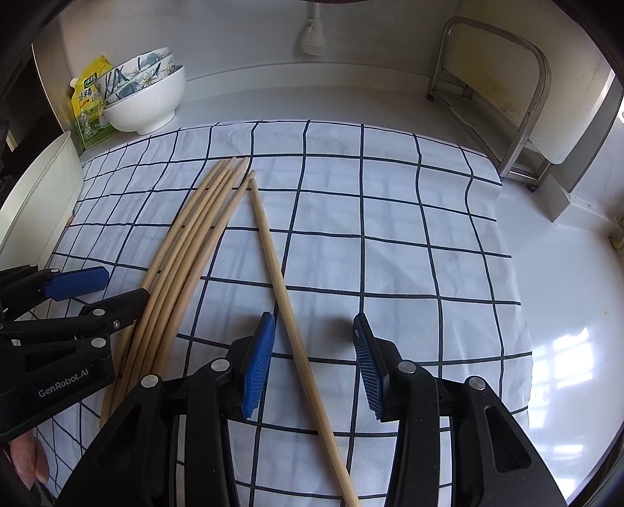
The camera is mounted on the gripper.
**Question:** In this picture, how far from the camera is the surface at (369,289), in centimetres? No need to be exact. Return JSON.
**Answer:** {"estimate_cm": 14}

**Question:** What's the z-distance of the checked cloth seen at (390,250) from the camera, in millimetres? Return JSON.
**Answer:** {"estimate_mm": 148}

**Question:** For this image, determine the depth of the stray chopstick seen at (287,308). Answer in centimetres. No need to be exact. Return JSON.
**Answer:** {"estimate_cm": 13}

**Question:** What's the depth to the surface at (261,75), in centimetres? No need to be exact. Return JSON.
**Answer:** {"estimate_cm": 28}

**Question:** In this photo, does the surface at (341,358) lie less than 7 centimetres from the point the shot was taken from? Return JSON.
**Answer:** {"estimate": false}

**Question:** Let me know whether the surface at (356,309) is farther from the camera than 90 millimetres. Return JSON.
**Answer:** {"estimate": true}

